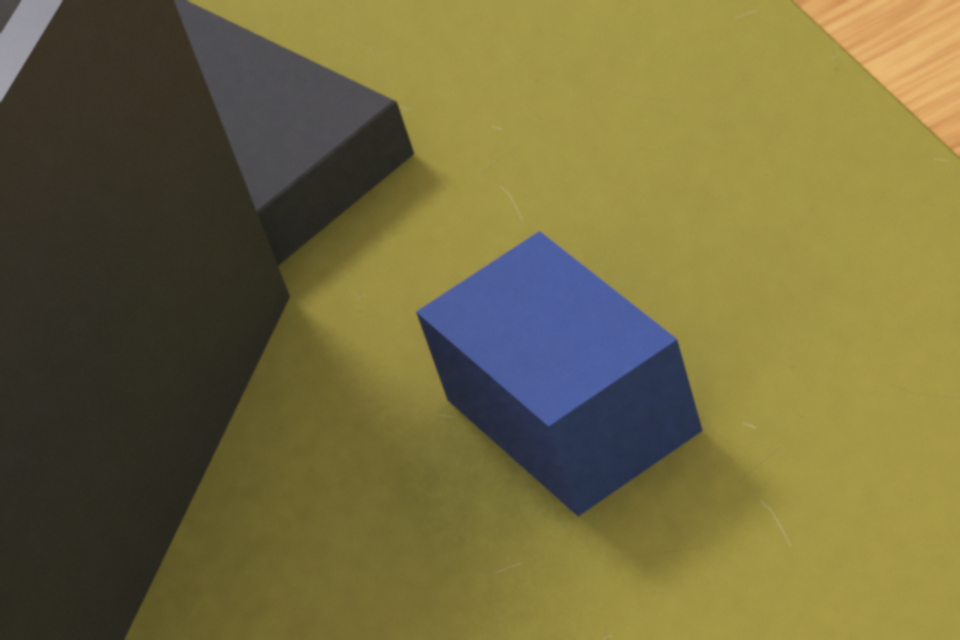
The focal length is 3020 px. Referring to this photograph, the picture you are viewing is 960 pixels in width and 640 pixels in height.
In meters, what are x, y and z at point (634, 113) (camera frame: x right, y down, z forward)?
(0.053, -0.071, 1.041)

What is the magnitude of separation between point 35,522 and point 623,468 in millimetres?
177

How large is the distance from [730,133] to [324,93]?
0.468 ft

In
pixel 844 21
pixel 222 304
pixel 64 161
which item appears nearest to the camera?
pixel 64 161

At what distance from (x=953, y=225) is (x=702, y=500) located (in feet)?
0.44

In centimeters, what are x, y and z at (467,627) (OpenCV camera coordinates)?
(-0.4, 9.0, 88.7)

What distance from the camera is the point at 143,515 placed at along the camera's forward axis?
926 millimetres

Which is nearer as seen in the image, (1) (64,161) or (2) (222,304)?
(1) (64,161)

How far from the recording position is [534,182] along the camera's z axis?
1027 mm

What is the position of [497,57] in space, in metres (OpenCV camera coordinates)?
(0.006, -0.094, 1.083)

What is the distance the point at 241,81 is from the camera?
41.98 inches

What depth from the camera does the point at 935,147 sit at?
0.99m

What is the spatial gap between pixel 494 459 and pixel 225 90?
203 millimetres

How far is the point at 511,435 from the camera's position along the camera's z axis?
0.92 metres

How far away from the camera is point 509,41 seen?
1088 millimetres

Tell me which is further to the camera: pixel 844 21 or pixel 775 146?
pixel 844 21

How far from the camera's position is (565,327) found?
2.990 ft

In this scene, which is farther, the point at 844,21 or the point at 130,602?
the point at 844,21

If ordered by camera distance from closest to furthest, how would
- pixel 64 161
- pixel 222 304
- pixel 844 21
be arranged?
pixel 64 161 → pixel 222 304 → pixel 844 21

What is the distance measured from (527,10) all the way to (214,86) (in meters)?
0.12

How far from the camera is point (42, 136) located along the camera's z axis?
861mm

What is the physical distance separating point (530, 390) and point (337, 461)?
0.281 ft

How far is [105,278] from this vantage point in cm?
89.8
